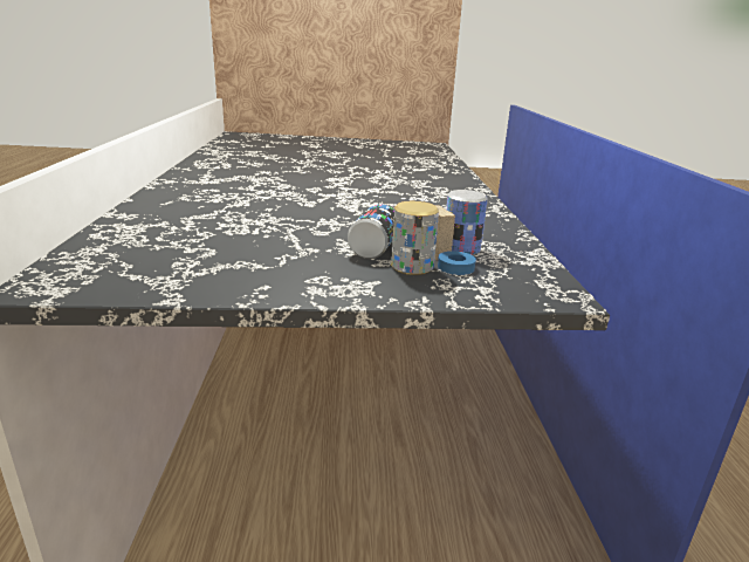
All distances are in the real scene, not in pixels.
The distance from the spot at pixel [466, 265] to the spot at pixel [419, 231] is 10.7 cm.
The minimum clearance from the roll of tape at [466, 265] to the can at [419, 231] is 0.9 cm.
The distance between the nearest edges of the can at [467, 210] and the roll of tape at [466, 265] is 2.4 cm.
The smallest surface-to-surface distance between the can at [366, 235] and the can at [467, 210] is 8.5 cm.
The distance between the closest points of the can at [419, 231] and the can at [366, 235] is 1.3 cm.
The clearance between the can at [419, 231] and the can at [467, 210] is 6.7 cm.
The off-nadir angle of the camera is 66 degrees.
